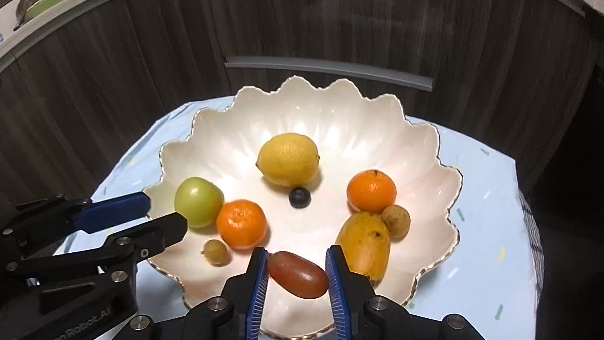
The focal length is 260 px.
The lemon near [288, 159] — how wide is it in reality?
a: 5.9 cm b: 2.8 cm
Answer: a
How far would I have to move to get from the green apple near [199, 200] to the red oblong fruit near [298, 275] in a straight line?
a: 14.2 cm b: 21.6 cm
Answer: a
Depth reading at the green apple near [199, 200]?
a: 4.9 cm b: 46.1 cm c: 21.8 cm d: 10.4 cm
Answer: c
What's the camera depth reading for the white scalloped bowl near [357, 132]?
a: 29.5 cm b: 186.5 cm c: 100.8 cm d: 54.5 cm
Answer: a
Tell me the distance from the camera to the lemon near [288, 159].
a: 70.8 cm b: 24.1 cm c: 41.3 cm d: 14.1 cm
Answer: b
